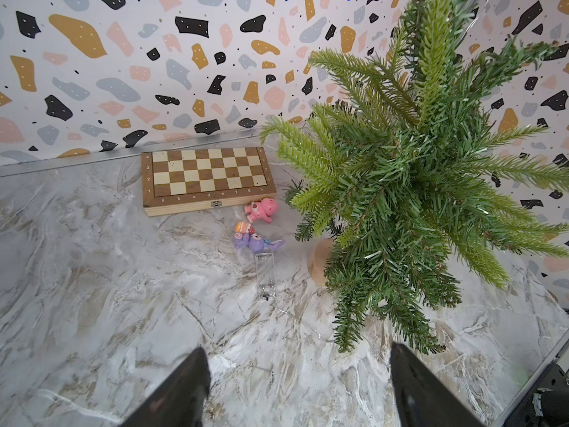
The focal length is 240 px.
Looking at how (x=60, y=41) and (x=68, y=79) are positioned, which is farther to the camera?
(x=68, y=79)

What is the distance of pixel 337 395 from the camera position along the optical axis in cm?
36.2

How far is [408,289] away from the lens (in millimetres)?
250

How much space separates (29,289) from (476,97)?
0.57 metres

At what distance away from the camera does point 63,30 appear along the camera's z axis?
1.174ft

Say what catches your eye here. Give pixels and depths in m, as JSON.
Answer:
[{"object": "marble floor", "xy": [75, 295], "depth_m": 0.373}]

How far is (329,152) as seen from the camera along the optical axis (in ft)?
0.74

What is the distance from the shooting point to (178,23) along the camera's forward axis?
1.332 ft

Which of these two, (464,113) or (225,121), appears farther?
(225,121)

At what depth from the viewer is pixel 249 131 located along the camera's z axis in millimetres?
624

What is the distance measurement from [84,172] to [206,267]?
0.932ft

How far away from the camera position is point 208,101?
0.53 meters

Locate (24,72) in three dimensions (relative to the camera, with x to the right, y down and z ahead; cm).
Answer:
(-36.2, -18.4, 37.2)

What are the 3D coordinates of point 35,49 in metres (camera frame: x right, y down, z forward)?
(-0.335, -0.208, 0.359)

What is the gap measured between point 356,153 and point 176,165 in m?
0.38

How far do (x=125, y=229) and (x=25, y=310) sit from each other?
153 mm

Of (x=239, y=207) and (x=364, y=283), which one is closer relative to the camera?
(x=364, y=283)

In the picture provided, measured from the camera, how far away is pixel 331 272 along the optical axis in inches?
11.19
